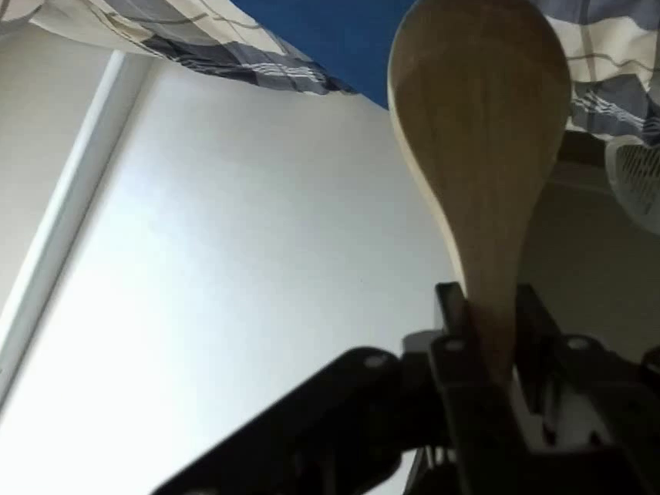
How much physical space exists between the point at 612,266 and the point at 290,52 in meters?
1.28

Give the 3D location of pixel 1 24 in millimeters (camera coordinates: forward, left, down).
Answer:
(961, 521, -357)

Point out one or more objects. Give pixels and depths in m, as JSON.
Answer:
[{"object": "wooden spoon", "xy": [478, 99], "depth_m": 0.154}]

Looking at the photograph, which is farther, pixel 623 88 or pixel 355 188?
pixel 355 188

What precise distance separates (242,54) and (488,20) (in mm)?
978

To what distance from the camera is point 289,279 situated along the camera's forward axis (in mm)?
1178

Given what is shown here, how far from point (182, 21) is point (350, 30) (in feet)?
1.19

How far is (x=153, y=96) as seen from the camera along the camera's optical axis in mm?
1359

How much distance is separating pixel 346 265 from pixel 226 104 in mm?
467

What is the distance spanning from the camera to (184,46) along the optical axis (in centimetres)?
109.4

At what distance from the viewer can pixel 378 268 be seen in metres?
1.13

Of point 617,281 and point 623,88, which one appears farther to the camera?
point 617,281

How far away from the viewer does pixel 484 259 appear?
0.493 ft

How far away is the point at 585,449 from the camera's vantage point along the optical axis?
0.304 feet

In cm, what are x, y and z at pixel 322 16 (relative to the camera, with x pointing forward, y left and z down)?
(76.7, 0.9, -31.1)

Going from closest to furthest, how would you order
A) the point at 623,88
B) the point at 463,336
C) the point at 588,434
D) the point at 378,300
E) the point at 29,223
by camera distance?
the point at 588,434 → the point at 463,336 → the point at 623,88 → the point at 378,300 → the point at 29,223

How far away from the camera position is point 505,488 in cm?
7.4

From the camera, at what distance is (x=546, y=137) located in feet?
0.50
